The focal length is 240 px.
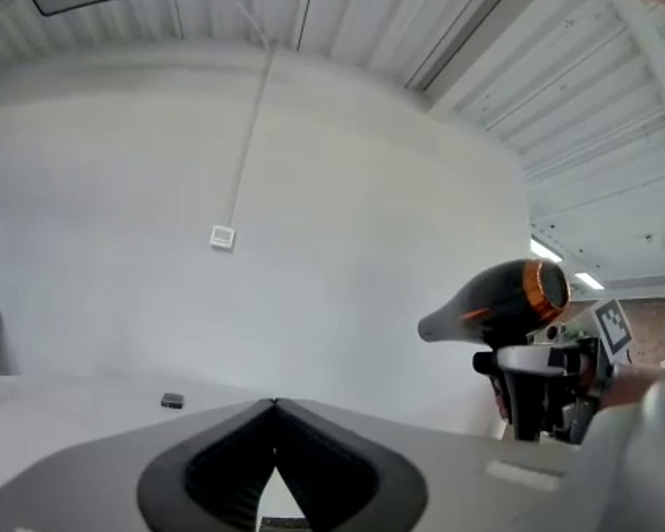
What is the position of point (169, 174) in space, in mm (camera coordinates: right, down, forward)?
(-698, -429, 872)

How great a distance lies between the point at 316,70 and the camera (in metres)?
1.233

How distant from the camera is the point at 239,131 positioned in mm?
1011

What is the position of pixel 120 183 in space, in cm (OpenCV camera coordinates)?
(-91.9, -40.0, 78.4)

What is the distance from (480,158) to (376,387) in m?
1.672

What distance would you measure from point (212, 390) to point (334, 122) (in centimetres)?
140.7

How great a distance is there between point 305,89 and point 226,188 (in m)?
0.760

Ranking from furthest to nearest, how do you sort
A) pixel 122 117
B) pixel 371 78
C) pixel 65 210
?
pixel 371 78 → pixel 122 117 → pixel 65 210

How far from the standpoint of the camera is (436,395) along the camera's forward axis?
1169 mm

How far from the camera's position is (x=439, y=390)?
1.180m

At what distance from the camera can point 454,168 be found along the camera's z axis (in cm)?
145.2

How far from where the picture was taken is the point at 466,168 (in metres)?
1.502

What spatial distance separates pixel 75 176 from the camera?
698 millimetres

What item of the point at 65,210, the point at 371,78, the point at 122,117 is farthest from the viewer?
the point at 371,78

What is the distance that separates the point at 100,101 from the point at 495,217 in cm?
249.2

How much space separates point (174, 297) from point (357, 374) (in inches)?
34.10

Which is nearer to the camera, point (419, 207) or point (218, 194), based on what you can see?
point (218, 194)

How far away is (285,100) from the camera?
112.2 cm

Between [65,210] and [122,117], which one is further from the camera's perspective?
[122,117]

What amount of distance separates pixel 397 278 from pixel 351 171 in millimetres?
571

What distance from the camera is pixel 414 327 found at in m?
1.167

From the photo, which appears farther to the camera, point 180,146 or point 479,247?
point 479,247

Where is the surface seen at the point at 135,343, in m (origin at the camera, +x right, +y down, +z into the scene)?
(-0.782, 0.307, 0.717)
